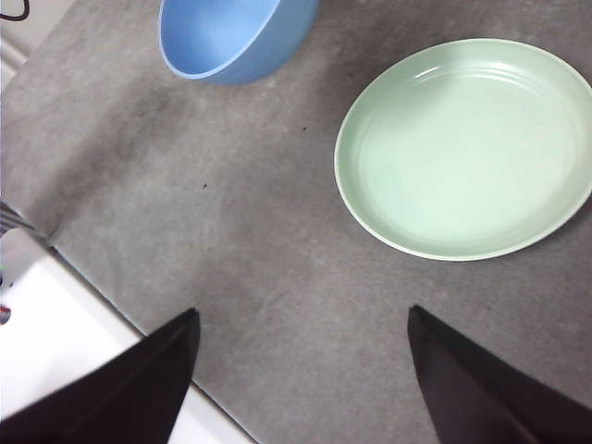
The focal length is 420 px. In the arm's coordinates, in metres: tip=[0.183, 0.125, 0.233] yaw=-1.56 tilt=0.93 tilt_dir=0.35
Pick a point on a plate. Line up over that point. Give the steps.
Plate: pixel (467, 149)
Spot straight below the gripper: (421, 392)
Gap right in the picture ≈ 0.061 m
Gap up in the picture ≈ 0.184 m
Picture right, in the arm's axes = (cos(yaw), sin(yaw)) = (cos(-1.56), sin(-1.56)) = (0.011, -1.000)
Picture up, in the arm's axes = (-sin(yaw), cos(yaw)) = (1.000, 0.011)
Move = gap right * picture right + gap up * picture up = 0.061 * (0.011, -1.000) + 0.184 * (1.000, 0.011) = (0.185, -0.059) m
Goal = tip + move = (0.183, 0.125) + (0.185, -0.059) = (0.368, 0.066) m
Length of the move = sqrt(0.185^2 + (-0.059)^2) = 0.194 m
Already lined up (within 0.02 m)? 0.194 >= 0.02, so no
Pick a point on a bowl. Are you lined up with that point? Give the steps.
Bowl: pixel (232, 38)
Spot straight below the gripper: (421, 392)
Gap right in the picture ≈ -0.110 m
Gap up in the picture ≈ 0.279 m
Picture right, in the arm's axes = (cos(yaw), sin(yaw)) = (cos(-1.56), sin(-1.56)) = (0.011, -1.000)
Picture up, in the arm's axes = (-sin(yaw), cos(yaw)) = (1.000, 0.011)
Move = gap right * picture right + gap up * picture up = -0.110 * (0.011, -1.000) + 0.279 * (1.000, 0.011) = (0.278, 0.113) m
Goal = tip + move = (0.183, 0.125) + (0.278, 0.113) = (0.461, 0.238) m
Length of the move = sqrt(0.278^2 + 0.113^2) = 0.300 m
Lined up (within 0.02 m)? 0.300 >= 0.02, so no
